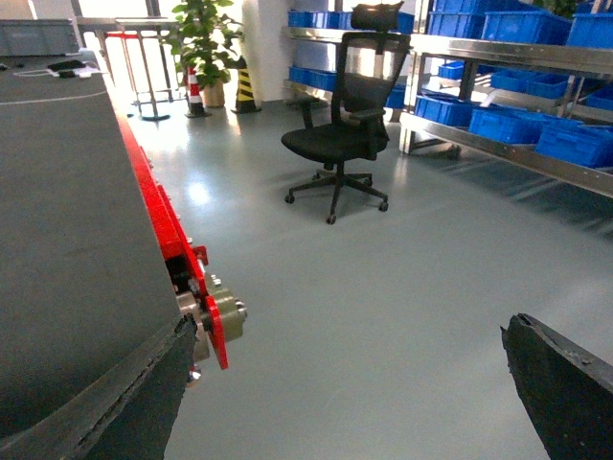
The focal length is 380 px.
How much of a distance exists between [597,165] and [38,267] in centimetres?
251.3

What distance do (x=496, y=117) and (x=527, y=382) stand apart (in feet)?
8.723

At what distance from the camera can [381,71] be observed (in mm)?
2194

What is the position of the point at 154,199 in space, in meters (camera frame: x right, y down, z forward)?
(-0.282, -0.069, 0.683)

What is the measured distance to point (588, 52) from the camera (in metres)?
1.877

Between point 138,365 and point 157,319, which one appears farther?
point 157,319

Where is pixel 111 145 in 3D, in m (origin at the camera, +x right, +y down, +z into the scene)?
(-0.495, -0.230, 0.941)

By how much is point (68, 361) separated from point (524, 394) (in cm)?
42.8

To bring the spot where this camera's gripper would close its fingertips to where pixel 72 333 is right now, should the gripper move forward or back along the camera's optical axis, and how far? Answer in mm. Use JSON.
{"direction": "forward", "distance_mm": 301}

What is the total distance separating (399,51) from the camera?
6.888 feet

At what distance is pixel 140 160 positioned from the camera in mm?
849

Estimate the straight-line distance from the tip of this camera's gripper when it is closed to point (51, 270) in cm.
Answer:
52.2

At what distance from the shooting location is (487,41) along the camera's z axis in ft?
7.491

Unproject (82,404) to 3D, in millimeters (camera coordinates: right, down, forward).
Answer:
(-41, 29, 68)

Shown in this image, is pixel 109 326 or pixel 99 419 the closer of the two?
pixel 99 419

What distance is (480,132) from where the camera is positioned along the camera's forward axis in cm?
250.0

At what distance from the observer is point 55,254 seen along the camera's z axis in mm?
526

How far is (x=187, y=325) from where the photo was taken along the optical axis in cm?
9.4

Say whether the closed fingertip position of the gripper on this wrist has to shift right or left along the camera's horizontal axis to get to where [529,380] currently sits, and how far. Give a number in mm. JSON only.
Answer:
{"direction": "right", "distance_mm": 42}

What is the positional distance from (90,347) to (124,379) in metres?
0.386

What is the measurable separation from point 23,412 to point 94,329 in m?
0.092

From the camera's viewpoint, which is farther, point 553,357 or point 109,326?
point 109,326

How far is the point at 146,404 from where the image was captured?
76mm

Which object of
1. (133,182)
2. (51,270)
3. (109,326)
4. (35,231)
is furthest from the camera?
(133,182)

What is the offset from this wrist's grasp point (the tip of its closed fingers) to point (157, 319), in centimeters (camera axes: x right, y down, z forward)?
(-18.2, 6.7, 32.7)

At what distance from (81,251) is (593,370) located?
1.934 feet

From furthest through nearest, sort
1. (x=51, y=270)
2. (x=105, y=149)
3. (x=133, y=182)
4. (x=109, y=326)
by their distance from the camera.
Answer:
(x=105, y=149) > (x=133, y=182) > (x=51, y=270) > (x=109, y=326)
